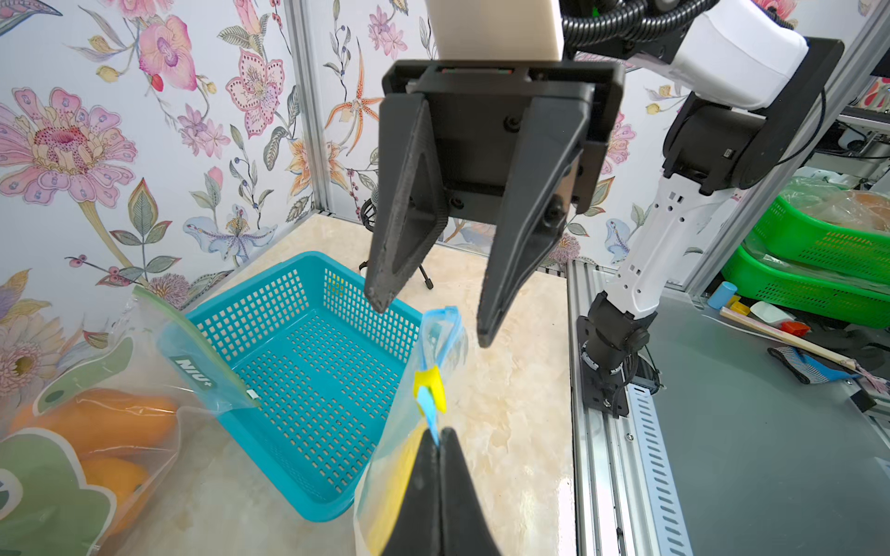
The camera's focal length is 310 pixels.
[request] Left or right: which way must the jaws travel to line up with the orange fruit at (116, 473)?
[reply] left
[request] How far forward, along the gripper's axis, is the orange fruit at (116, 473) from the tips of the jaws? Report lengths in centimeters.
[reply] 12.7
